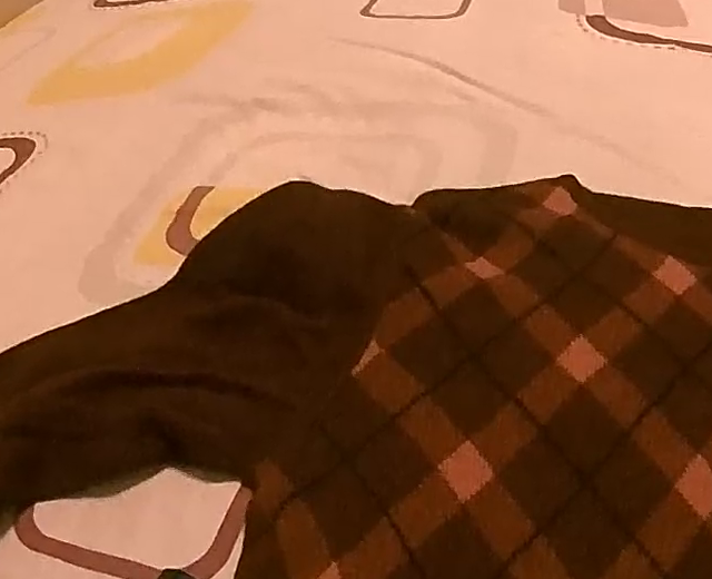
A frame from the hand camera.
At what distance from the camera does the bed at pixel (478, 86) appear (millimeters)? No need to be exact.
486 millimetres
i need the depth for the dark brown argyle sweater at pixel (590, 531)
[millimeters] No need to be exact.
208 millimetres
Along the viewing direction, how far away is the spot at (277, 519) (millimeters)? No need to be exact.
230 millimetres
Which is farther out, the spot at (332, 115) or the spot at (231, 287)?
the spot at (332, 115)
Guess how far the spot at (609, 219) is from the lens. [millimeters] No need to be exact.
334 millimetres
